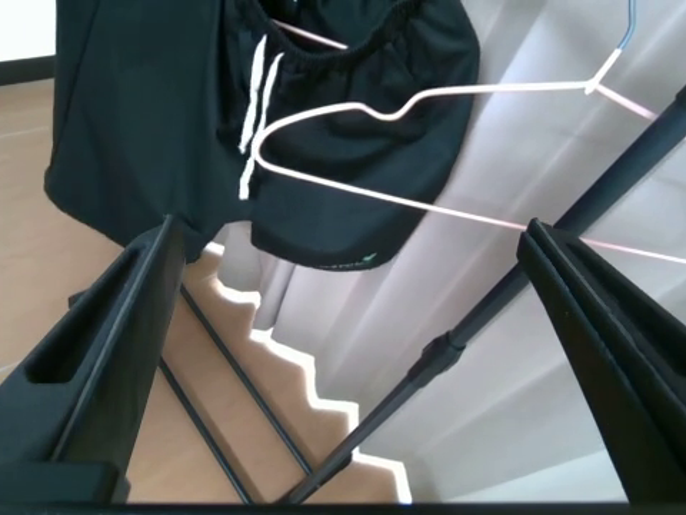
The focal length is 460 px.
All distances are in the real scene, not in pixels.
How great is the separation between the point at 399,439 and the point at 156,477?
595 mm

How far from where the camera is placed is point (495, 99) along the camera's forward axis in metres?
0.646

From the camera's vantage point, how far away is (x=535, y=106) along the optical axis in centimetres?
61.1

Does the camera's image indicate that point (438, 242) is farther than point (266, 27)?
Yes

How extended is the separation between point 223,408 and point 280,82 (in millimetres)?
977

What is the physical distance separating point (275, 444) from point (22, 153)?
1269 mm

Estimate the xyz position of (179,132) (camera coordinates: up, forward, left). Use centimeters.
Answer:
(14.0, 50.8, 18.3)

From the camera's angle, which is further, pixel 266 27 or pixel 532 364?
pixel 532 364

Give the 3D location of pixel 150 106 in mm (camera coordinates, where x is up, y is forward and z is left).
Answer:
(161, 483, 206)

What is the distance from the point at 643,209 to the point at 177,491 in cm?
108.3

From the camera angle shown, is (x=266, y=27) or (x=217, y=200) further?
(x=217, y=200)

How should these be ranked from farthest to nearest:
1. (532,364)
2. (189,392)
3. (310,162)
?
(189,392) → (532,364) → (310,162)

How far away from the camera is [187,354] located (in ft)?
4.231

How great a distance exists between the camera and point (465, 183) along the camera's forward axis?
0.740 metres

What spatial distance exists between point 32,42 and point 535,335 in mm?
1886

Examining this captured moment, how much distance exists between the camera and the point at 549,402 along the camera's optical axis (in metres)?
0.784

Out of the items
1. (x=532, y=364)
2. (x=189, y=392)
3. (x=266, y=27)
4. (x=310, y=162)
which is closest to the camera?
(x=266, y=27)

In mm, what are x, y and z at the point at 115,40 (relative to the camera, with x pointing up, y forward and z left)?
(213, 441, 224)

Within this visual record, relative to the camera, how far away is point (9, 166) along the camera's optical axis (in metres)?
1.445

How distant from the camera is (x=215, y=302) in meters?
1.421

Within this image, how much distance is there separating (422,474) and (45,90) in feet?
6.161

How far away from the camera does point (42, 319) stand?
118.9cm

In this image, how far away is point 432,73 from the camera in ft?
1.807
